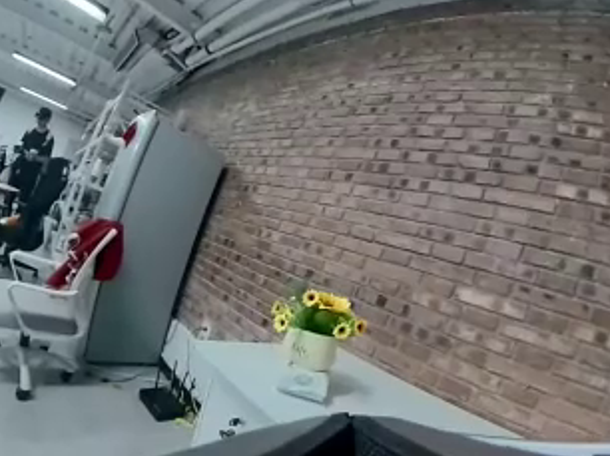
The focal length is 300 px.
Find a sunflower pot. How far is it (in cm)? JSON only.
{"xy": [313, 351], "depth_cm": 64.0}
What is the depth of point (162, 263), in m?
1.687
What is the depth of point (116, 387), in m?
1.377
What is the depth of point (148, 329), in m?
1.708
